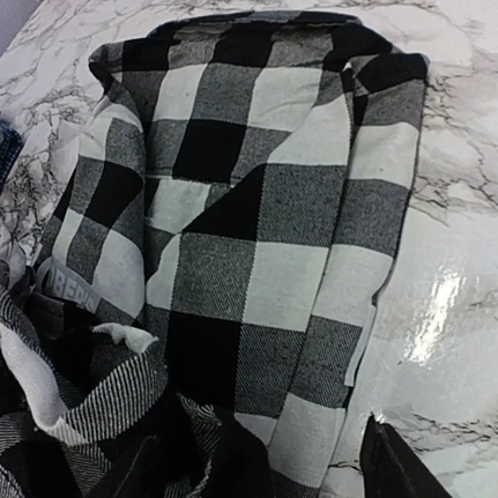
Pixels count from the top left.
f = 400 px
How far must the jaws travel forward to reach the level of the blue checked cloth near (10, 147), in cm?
Roughly 28.6cm.
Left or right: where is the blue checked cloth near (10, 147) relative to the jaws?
My answer: left.
